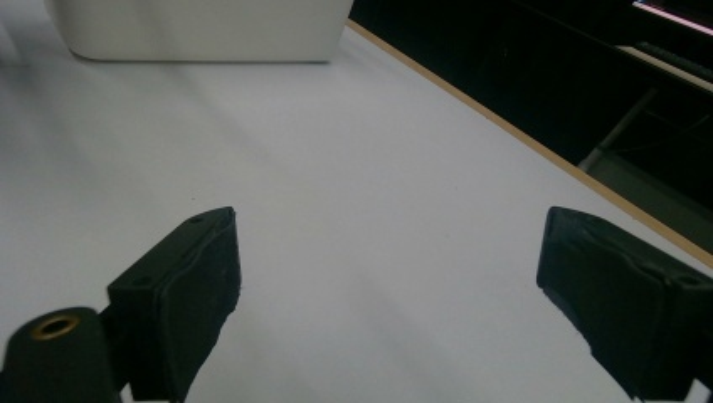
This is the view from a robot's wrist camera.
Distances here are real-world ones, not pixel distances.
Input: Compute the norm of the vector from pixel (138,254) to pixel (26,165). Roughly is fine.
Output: 87 mm
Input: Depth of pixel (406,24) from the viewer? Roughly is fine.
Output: 1540 mm
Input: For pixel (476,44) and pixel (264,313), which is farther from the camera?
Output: pixel (476,44)
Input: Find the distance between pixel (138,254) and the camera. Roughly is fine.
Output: 179 mm
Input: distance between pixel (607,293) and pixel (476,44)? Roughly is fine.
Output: 1587 mm
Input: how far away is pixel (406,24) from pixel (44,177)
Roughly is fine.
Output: 1580 mm
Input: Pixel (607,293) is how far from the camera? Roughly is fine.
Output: 75 mm
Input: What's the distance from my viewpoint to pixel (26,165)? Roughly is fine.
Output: 196 mm
